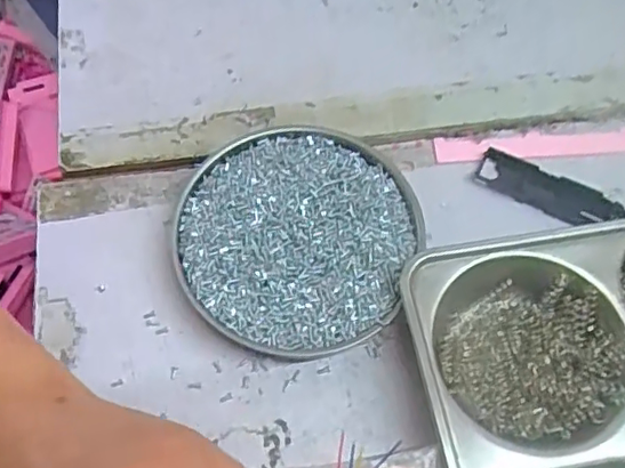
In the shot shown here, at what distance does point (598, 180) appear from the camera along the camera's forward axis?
0.404 metres

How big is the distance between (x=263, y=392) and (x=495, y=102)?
0.760 ft

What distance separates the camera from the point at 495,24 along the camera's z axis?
45.3cm

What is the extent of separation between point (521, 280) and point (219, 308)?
6.39 inches

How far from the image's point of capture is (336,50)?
436mm

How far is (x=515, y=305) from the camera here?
0.355 m

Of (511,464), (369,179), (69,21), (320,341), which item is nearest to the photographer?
(511,464)

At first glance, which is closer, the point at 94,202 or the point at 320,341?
the point at 320,341

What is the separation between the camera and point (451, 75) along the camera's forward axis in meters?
0.428

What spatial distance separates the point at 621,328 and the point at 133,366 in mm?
251

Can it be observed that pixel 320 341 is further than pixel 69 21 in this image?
No

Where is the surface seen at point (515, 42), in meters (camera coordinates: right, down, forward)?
(0.135, -0.127, 0.445)

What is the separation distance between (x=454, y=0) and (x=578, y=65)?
95 mm

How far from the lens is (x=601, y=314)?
0.338m

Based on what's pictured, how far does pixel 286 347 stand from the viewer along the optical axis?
339mm

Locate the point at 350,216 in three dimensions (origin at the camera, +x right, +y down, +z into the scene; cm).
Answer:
(2.1, -1.0, 36.9)

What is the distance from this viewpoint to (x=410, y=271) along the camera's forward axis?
33.8 cm

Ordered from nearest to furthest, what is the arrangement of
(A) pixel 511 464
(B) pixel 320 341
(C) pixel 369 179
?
(A) pixel 511 464, (B) pixel 320 341, (C) pixel 369 179

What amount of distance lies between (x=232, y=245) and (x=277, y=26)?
0.173m

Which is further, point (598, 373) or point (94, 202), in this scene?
point (94, 202)

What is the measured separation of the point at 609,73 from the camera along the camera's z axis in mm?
435

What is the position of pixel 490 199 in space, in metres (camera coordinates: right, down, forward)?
(0.107, -0.021, 0.401)

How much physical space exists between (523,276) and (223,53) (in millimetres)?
234
